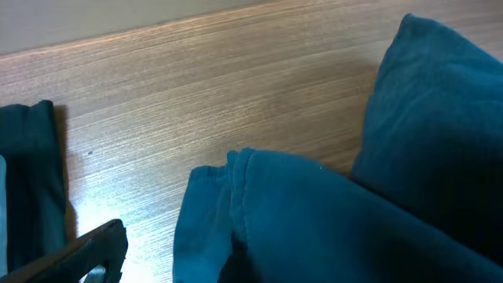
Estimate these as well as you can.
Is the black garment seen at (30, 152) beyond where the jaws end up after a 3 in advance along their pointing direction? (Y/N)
Y
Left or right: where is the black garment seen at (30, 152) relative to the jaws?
left
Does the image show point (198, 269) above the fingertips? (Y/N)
N
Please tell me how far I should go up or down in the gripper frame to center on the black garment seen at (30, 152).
2.1 in down
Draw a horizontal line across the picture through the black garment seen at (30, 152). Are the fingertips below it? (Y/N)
Y
